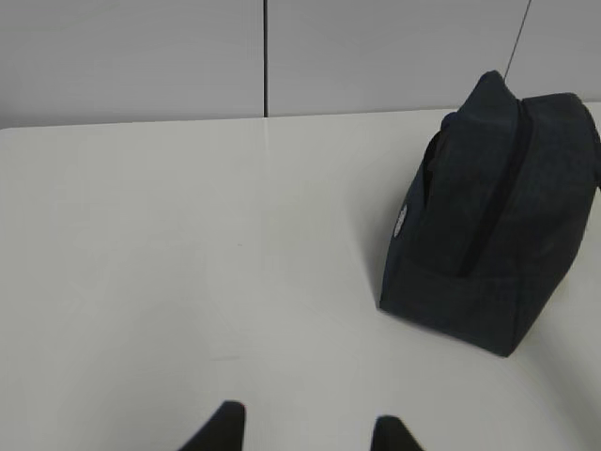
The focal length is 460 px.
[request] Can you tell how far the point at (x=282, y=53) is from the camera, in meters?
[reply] 0.61 meters
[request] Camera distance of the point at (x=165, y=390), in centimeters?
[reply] 36 centimeters
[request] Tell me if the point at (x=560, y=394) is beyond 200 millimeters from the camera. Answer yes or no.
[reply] Yes
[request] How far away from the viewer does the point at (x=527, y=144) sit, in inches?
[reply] 12 inches
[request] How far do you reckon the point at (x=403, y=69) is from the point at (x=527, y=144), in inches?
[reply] 15 inches
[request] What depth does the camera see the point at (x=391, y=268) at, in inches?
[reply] 16 inches
